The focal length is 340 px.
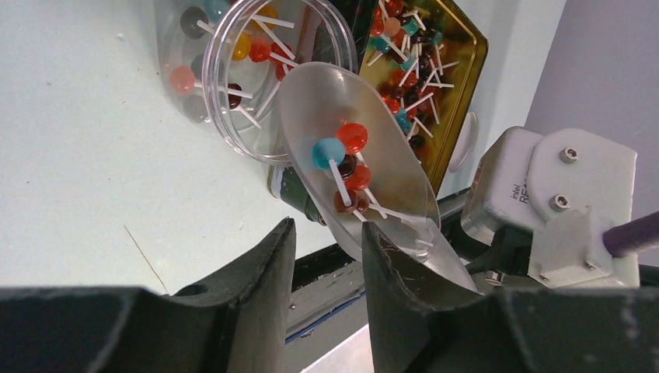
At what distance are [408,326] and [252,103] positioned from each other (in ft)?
0.608

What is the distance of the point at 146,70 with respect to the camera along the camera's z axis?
167 millimetres

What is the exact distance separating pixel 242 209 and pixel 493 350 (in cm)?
22.0

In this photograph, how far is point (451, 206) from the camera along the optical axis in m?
0.540

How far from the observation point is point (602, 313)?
0.106ft

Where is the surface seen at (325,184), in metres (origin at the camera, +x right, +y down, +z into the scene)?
(-0.003, -0.001, 0.144)

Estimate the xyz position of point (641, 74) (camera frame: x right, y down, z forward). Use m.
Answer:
(0.539, -0.196, 0.577)

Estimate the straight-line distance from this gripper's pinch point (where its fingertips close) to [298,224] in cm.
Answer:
14.4

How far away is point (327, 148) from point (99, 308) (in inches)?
4.41

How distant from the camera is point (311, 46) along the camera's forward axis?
21.5 cm

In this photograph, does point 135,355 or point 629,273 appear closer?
point 135,355

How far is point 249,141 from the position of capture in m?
0.223

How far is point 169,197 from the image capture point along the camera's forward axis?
198 mm

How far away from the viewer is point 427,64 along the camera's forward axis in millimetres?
307

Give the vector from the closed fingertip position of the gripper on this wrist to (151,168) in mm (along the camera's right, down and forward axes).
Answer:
(-98, -28, 36)

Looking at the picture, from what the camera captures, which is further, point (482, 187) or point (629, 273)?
point (482, 187)

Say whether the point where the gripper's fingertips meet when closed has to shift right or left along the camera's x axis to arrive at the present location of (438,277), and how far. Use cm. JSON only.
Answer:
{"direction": "right", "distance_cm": 3.0}

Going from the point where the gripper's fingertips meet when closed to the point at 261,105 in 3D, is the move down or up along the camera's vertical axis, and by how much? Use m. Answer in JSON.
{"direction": "up", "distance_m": 0.071}

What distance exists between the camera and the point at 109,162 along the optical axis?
0.557 ft

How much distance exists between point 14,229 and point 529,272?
210 millimetres

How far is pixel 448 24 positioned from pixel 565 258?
0.881 feet

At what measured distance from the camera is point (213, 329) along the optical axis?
0.049 m

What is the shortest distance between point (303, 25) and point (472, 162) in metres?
0.395

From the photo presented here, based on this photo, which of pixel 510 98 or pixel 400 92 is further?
pixel 510 98

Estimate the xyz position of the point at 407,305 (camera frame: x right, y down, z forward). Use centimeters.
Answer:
(1.4, 2.2, 6.2)

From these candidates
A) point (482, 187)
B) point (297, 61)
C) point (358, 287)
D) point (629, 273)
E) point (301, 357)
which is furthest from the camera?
point (358, 287)

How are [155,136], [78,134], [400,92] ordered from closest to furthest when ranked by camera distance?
[78,134]
[155,136]
[400,92]
